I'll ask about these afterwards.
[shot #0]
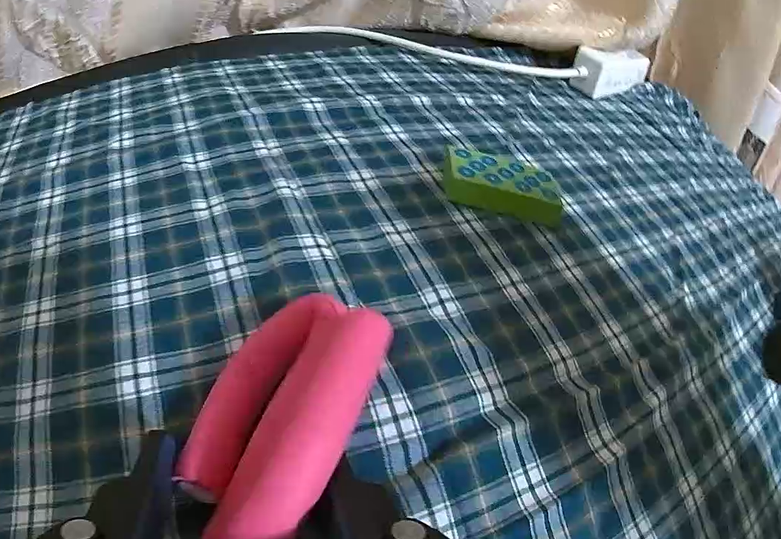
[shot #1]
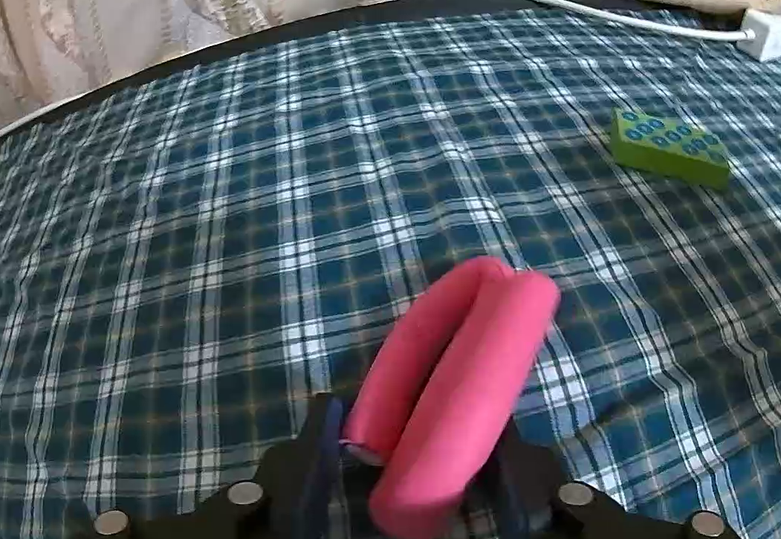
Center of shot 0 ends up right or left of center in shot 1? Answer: right
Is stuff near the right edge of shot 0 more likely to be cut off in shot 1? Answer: yes
